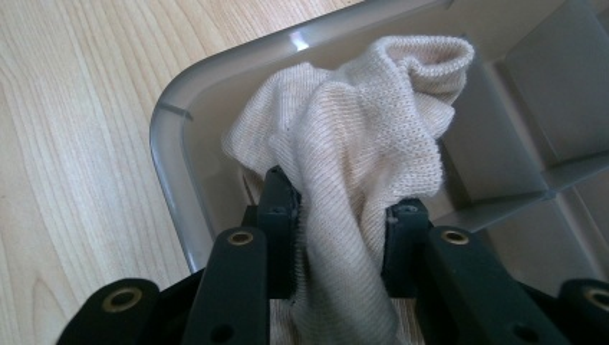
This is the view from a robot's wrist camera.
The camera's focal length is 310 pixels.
Of point (470, 299) and the cream knitted sock near (352, 135), which has the smaller depth? Reply in plain English. Answer: point (470, 299)
Of point (43, 283) and point (351, 279), which has the smaller depth? Reply in plain English. Answer: point (351, 279)
Of point (447, 258) and point (266, 71), which has the smaller depth? Reply in plain English. Answer: point (447, 258)
Depth to point (335, 104), please. (in mm) Reply in plain English. Answer: Looks like 82 millimetres.
